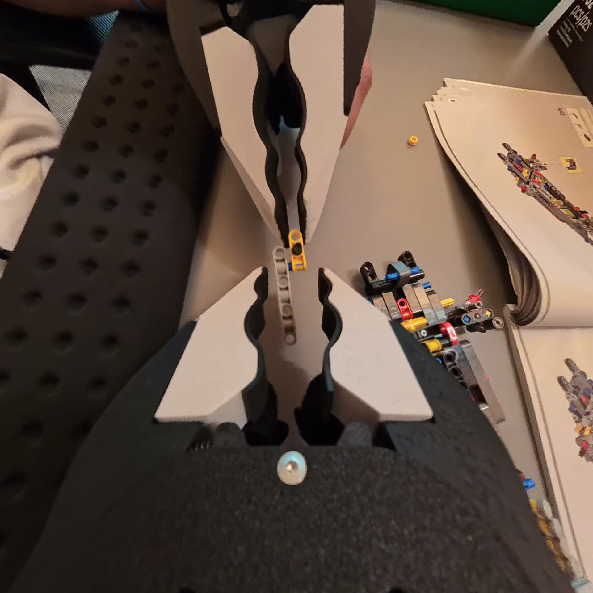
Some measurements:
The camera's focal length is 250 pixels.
### Using depth, how far is the grey beam at (283, 298) from pixel (474, 394)? Round it.
15 cm.

### Estimate the distance from the camera to pixel (582, 69). Round it.
29 cm.

### For this image, determine the depth of the grey beam at (283, 298). Round it.
14 cm.

